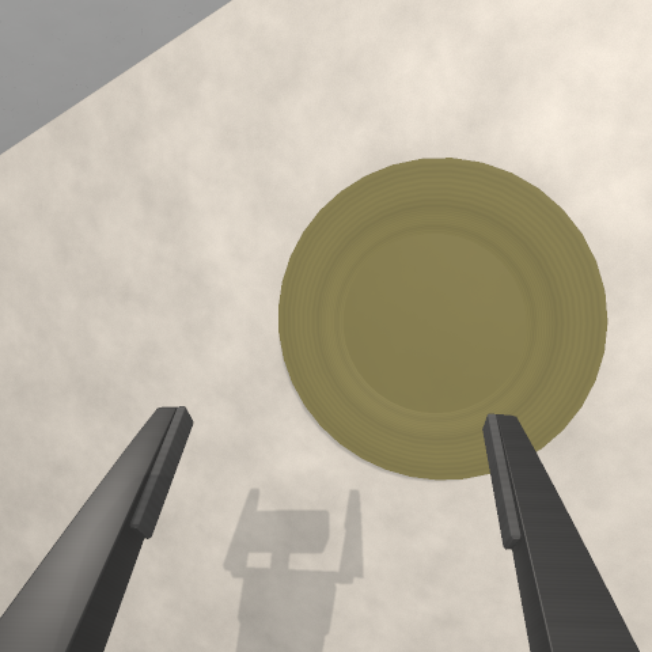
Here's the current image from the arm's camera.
I need to move sideways to line up with the surface at (x=389, y=224), and the move is 0.6 inches to the right.
The horizontal offset in the image from the tool tip to the plate near (x=440, y=315) is 2.3 inches to the right.
Compared with the jaws, the surface at (x=605, y=383) is off to the right.
Aligning the TCP with the surface at (x=295, y=560) requires a shift to the left.
In this image, the depth of the surface at (x=605, y=383) is roughly 12.8 inches.
